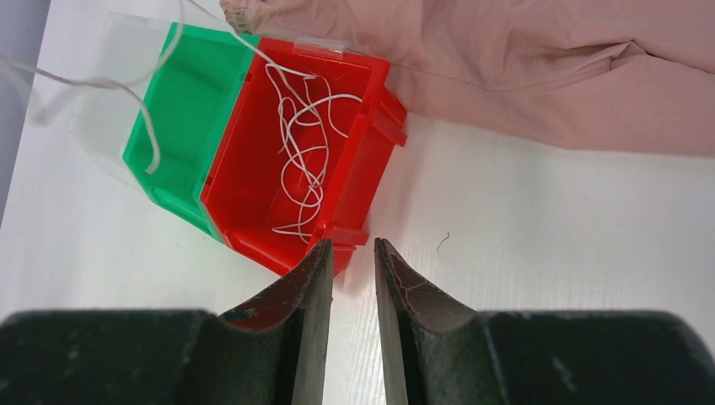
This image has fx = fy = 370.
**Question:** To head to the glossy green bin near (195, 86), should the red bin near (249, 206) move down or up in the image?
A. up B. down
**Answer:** A

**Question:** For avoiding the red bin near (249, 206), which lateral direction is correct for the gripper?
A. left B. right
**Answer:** B

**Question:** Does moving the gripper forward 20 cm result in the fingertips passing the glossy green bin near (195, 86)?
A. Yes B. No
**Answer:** B

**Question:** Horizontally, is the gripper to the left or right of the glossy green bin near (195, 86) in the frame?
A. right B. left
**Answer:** A

